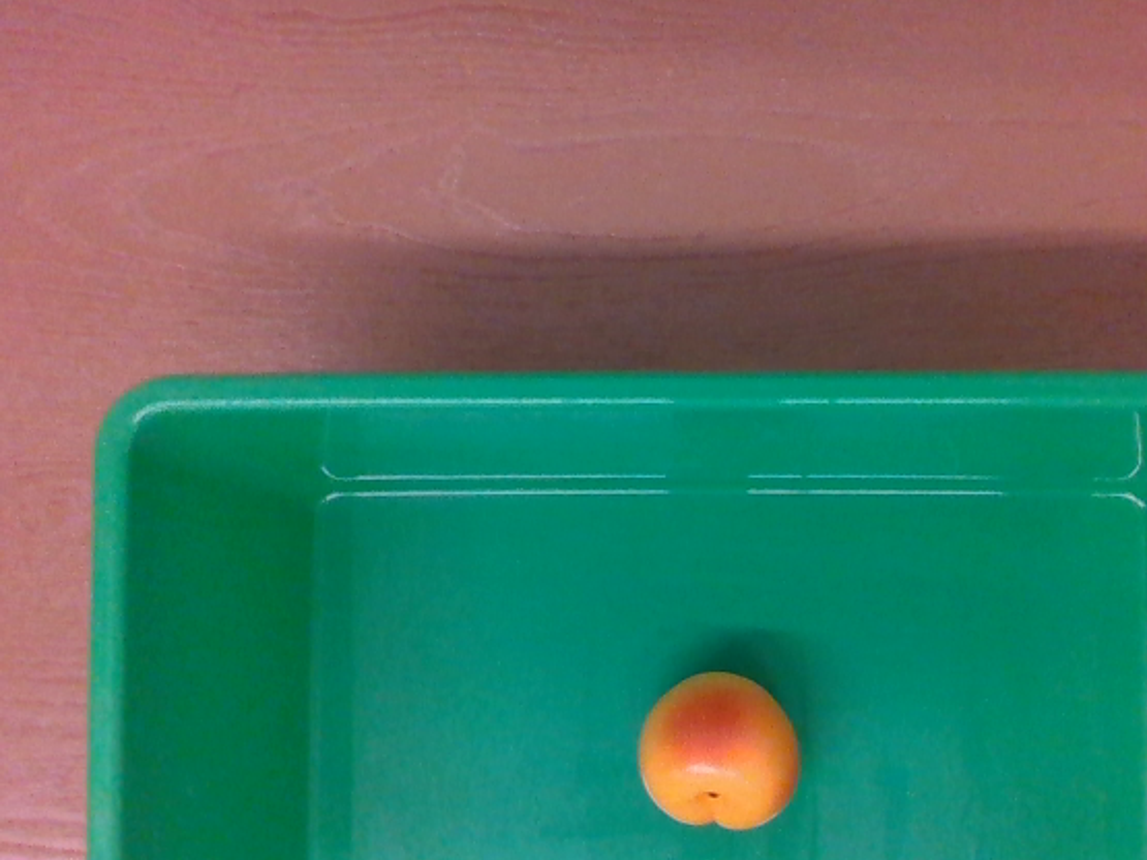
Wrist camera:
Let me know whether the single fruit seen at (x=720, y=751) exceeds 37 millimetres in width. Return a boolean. True
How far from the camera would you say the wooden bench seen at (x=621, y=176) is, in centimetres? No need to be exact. The wooden bench seen at (x=621, y=176) sits about 53 centimetres away.
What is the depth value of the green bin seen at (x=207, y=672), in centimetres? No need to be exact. The depth is 45 centimetres.
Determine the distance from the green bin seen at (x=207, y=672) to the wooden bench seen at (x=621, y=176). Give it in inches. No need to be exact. It comes to 10 inches.
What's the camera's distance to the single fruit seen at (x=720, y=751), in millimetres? Close to 464 millimetres.
